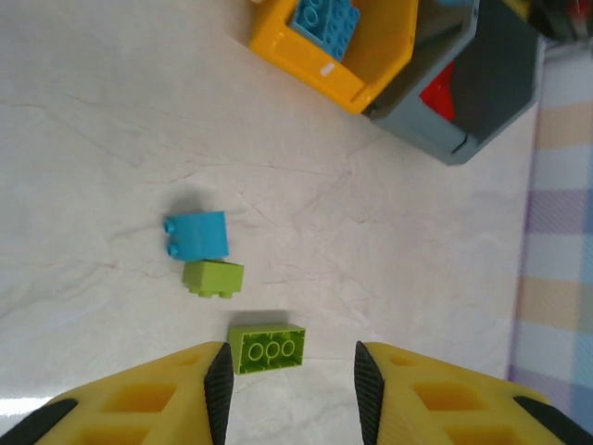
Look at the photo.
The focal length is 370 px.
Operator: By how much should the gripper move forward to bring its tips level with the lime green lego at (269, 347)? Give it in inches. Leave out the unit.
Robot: 6.1
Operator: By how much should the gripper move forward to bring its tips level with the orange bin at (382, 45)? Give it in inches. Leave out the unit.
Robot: 11.2
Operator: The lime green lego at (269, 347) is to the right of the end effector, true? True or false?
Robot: False.
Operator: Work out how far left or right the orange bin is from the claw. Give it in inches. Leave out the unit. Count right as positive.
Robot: 3.1
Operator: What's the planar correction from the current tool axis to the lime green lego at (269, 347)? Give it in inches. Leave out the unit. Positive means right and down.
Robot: (-0.7, 5.9)
